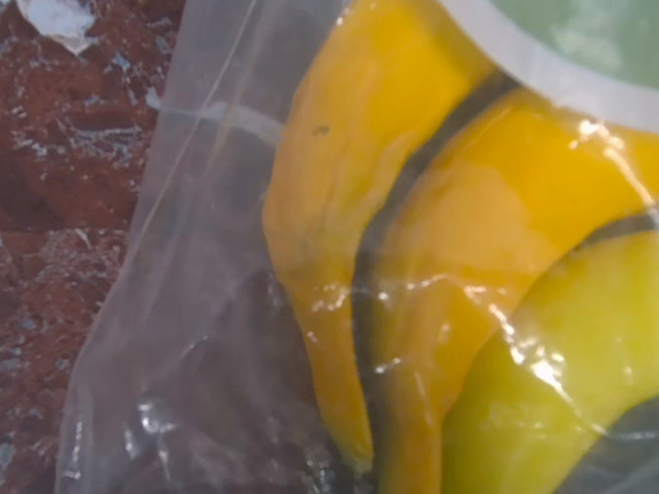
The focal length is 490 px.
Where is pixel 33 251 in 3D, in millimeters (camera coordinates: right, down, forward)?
(-65, 1, 99)

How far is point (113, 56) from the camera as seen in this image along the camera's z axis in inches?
4.53

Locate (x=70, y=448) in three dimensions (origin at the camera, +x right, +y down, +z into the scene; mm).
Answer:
(-54, 39, 91)

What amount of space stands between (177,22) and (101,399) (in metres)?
0.087

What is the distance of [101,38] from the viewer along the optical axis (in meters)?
0.115

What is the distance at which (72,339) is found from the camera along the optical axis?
96 millimetres

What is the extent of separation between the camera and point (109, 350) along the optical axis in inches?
3.84

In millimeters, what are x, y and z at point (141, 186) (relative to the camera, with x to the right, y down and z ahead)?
(-44, -13, 109)

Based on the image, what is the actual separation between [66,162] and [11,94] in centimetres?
2.0

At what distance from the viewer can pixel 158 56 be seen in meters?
0.118

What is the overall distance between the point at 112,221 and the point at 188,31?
0.049 meters

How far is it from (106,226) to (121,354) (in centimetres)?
2.8

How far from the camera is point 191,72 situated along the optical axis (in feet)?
0.392

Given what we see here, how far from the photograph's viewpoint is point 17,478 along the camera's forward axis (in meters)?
0.086

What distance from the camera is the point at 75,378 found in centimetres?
9.5

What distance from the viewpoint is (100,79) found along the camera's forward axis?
113 mm
